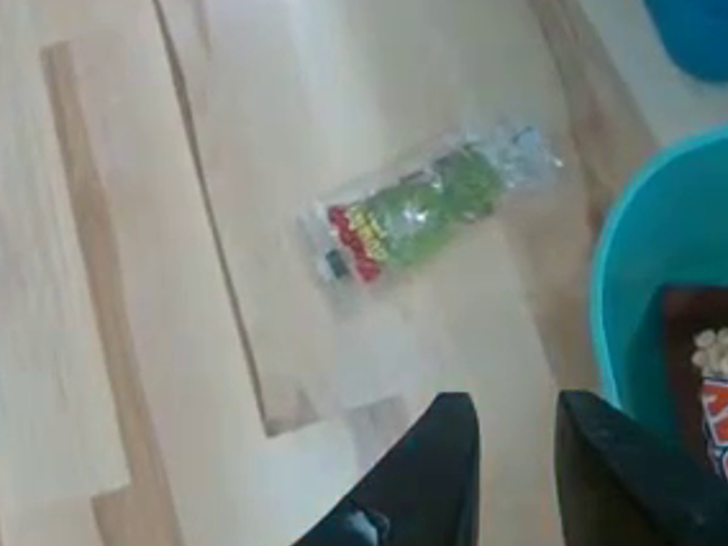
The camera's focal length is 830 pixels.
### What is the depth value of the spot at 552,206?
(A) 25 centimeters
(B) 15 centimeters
A

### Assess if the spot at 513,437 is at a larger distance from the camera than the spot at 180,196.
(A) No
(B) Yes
A

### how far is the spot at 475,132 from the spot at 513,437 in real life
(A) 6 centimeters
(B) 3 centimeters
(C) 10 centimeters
C

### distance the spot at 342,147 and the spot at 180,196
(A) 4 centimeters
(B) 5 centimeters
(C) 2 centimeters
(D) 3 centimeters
B

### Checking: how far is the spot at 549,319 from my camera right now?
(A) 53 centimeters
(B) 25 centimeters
B

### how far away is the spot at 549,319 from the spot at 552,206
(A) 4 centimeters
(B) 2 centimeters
A

